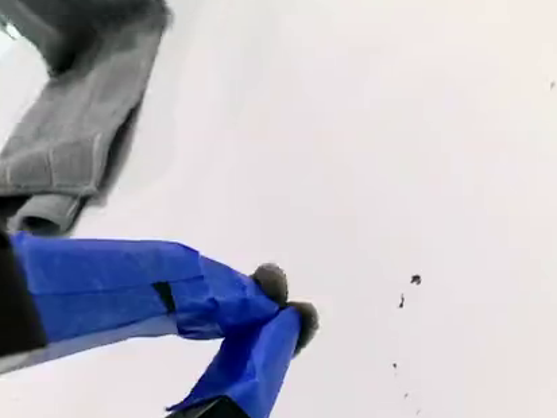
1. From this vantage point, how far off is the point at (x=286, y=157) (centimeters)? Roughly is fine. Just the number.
28
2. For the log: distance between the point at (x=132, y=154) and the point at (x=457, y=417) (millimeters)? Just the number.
287
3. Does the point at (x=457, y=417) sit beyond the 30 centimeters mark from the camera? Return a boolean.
False
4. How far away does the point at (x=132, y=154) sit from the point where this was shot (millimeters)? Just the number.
394
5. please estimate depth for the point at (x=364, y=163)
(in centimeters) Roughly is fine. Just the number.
24
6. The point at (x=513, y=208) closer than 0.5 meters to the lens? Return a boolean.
True
